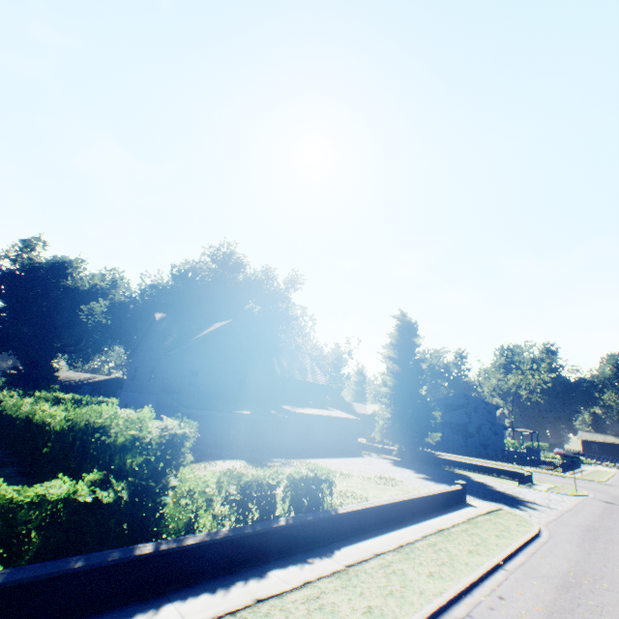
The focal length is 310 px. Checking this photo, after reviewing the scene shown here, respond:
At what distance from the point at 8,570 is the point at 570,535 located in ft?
58.3

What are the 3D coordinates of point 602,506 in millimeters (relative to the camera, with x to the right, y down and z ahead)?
(18079, 12162, 19125)

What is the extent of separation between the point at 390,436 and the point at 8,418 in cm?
3082

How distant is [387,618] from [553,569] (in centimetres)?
691

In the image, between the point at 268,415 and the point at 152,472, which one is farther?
the point at 268,415

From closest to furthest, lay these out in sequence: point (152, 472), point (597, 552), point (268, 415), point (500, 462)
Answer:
point (152, 472) < point (597, 552) < point (268, 415) < point (500, 462)

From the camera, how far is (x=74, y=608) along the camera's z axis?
5051 millimetres

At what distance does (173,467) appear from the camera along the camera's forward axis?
27.6ft

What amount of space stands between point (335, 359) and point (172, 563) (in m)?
44.2

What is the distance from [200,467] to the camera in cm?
1706

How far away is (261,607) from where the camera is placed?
224 inches

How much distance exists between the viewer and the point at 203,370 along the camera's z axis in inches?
1101

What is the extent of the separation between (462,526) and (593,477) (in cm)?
3576

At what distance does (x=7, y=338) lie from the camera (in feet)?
173

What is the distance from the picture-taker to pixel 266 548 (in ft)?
25.0

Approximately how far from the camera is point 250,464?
19.7 metres

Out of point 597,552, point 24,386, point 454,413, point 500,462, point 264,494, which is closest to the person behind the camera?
point 264,494

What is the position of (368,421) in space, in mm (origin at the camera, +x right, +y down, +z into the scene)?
(12667, 24183, 67000)

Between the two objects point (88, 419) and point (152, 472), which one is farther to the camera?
point (88, 419)

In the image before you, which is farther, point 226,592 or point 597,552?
point 597,552

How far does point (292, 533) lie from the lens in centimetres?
823

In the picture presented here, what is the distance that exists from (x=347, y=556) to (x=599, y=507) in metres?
20.3

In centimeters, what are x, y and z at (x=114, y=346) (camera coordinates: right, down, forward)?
(-4121, 787, 6544)
